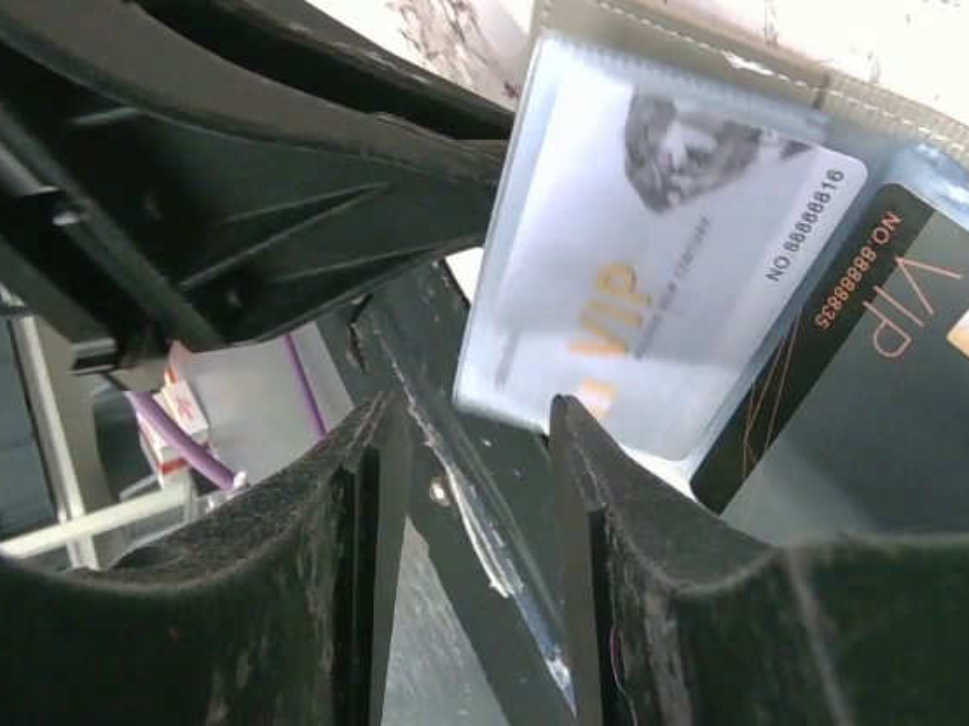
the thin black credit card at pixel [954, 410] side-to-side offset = right: 7.7 cm
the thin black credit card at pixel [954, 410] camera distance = 11.9 cm
